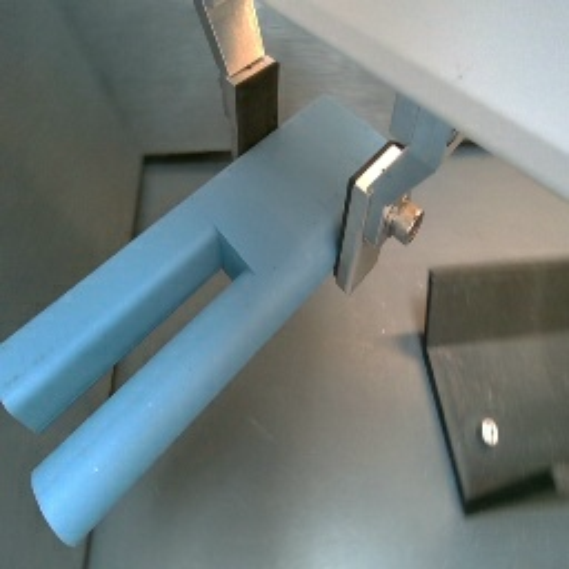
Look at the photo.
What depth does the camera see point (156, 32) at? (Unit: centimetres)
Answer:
about 28.1 cm
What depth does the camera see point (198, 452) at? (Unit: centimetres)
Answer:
about 20.8 cm
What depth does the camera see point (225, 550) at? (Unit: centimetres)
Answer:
about 18.8 cm
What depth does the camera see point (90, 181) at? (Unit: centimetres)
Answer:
about 24.6 cm
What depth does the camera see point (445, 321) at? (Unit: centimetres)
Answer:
about 22.9 cm
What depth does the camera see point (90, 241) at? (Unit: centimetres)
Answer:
about 23.3 cm
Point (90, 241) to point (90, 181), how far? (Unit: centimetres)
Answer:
about 3.6 cm
